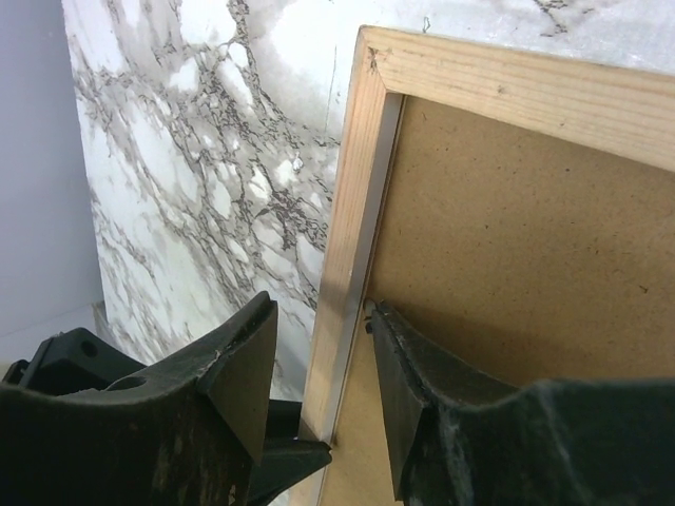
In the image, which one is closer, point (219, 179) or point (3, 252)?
point (219, 179)

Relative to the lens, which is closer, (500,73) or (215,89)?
(500,73)

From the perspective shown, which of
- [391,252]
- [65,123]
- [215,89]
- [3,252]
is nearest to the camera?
[391,252]

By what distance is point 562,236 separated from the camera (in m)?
0.10

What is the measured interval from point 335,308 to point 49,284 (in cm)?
56.5

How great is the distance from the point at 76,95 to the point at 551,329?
47.7 centimetres

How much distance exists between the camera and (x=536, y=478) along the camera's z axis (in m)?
0.04

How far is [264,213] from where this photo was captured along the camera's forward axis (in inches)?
8.36

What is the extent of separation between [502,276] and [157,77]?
0.25 m

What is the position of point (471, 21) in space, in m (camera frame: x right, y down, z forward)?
(0.036, -0.064, 0.112)

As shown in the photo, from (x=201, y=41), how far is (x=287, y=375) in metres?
0.19

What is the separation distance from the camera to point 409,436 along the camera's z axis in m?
0.09

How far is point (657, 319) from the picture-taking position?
0.294ft

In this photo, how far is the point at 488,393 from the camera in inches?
2.67

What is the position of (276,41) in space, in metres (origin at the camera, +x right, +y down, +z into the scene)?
(-0.027, -0.090, 0.172)

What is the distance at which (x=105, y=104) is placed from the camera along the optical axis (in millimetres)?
351

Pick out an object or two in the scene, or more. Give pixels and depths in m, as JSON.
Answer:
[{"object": "backing board", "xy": [506, 242], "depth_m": 0.110}]

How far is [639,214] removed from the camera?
87 mm
